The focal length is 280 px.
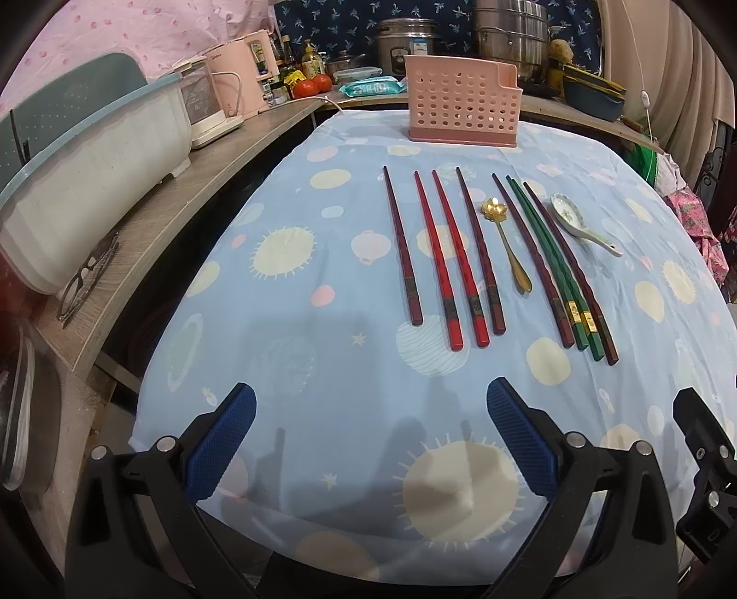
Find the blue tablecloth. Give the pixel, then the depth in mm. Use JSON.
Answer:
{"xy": [322, 368], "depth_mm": 177}

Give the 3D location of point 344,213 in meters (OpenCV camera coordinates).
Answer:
(-0.026, -0.088, 0.282)

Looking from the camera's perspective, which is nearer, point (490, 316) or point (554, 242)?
point (490, 316)

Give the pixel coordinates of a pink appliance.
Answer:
(225, 63)

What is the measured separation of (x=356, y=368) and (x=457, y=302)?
8.6 centimetres

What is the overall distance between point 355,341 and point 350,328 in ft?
0.04

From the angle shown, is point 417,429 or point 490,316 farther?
point 490,316

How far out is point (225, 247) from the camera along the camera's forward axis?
277mm

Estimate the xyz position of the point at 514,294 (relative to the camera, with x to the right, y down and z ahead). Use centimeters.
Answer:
(11.0, -0.3, 19.5)

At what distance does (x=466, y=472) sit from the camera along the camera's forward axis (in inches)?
4.89

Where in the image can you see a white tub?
(87, 184)

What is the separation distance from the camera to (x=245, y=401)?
0.10 metres

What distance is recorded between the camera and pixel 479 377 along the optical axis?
16.0 cm

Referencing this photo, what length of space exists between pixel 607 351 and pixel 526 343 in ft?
0.23

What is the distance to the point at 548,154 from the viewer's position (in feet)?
1.16

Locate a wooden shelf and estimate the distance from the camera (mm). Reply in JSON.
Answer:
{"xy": [152, 230], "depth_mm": 252}

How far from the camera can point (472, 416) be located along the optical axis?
5.70 inches

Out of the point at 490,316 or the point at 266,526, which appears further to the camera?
the point at 490,316

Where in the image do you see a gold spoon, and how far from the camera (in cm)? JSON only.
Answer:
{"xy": [506, 243], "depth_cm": 23.0}

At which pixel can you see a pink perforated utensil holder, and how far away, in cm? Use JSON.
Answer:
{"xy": [463, 108], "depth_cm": 34.1}

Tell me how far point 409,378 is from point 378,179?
0.25 metres

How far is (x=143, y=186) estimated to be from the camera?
0.991ft

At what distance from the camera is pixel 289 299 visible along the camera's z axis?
217 mm
